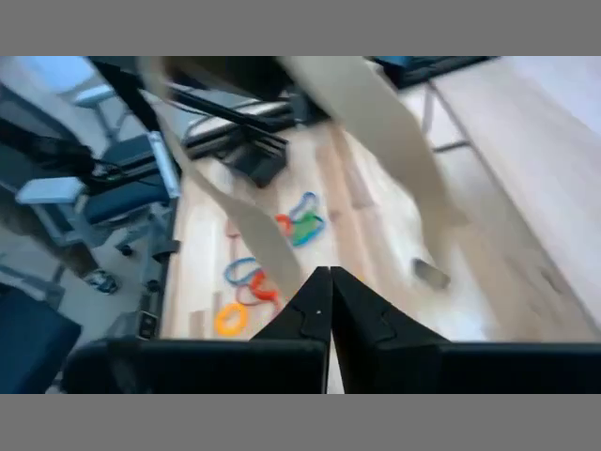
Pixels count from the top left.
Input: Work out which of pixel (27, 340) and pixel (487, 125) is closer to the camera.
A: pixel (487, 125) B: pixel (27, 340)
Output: A
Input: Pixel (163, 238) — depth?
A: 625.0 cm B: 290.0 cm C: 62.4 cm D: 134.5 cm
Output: C
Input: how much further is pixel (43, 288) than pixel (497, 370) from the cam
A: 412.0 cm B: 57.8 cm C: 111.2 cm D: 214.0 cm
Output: C
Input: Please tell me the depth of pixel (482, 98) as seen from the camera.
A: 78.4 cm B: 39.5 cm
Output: B
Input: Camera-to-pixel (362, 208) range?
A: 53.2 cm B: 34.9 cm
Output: A
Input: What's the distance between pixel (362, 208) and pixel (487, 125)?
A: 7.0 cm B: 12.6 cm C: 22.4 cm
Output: C
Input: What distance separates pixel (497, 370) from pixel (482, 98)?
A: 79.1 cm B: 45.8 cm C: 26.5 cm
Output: B
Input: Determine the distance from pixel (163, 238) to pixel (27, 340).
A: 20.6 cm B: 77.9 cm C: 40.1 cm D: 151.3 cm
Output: B
